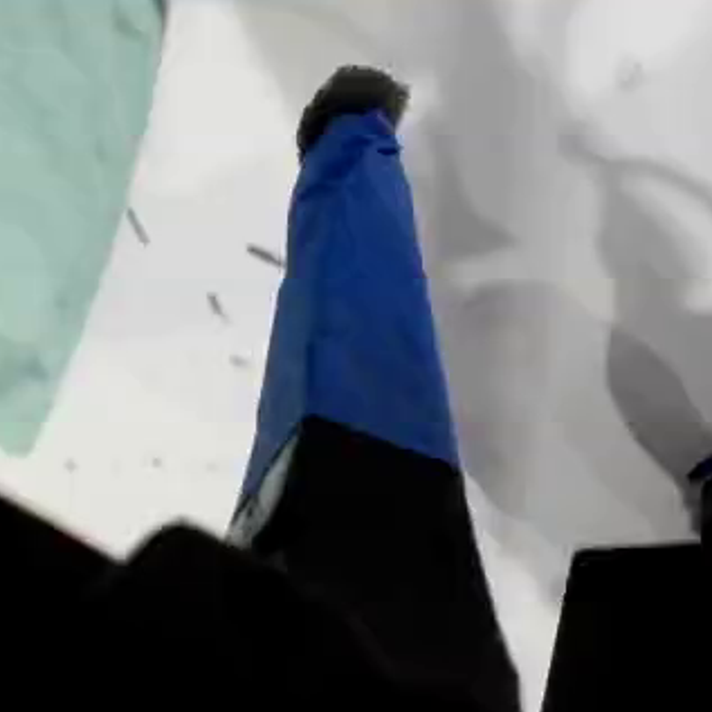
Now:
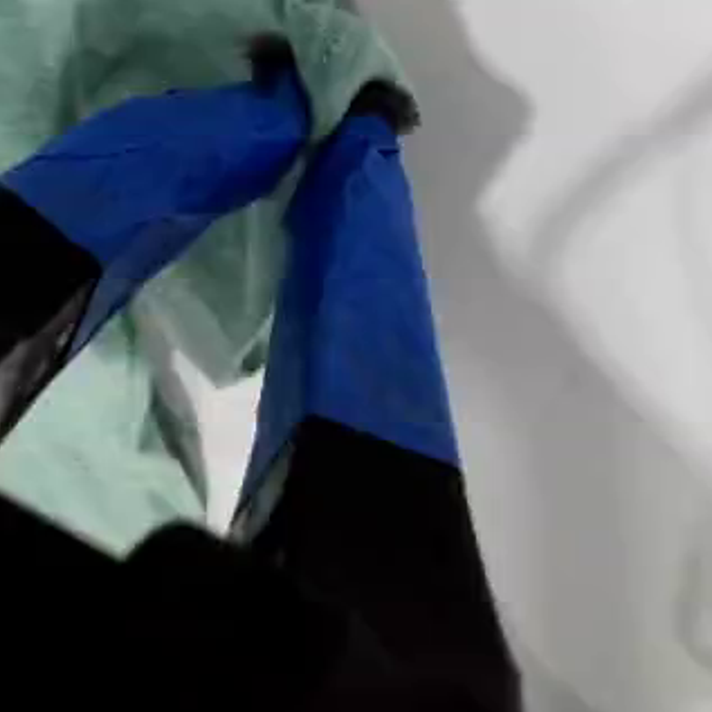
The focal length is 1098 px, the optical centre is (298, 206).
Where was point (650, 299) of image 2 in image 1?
out of view
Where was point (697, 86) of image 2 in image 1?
out of view
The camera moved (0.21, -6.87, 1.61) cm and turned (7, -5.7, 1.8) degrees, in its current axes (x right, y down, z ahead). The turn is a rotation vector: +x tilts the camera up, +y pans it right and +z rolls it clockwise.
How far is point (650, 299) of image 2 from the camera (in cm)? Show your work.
Same point in image 1: out of view, so can't triangulate
Depth by eye: about 17.4 cm
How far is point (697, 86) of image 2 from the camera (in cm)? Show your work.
Same point in image 1: out of view, so can't triangulate
Depth by eye: about 15.7 cm
